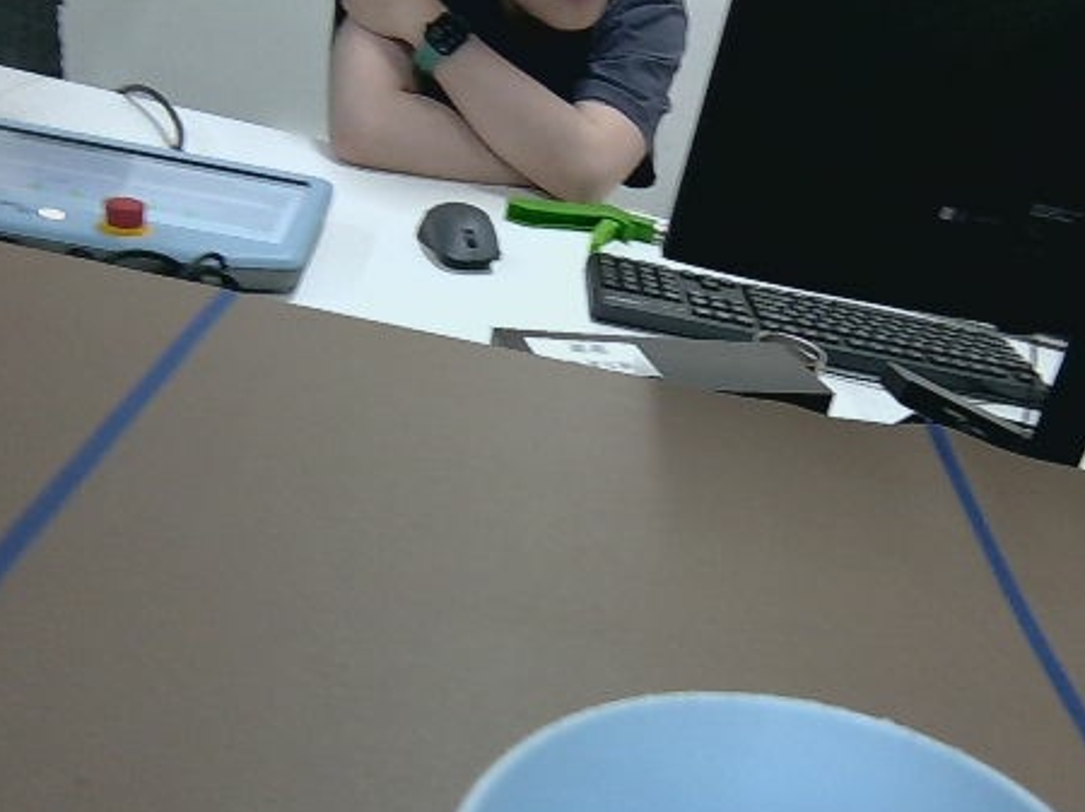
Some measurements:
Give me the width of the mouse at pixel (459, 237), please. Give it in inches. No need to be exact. 3 in
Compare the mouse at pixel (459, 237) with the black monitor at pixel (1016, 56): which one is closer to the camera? the black monitor
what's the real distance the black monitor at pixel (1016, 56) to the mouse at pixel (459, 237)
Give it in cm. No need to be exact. 49 cm
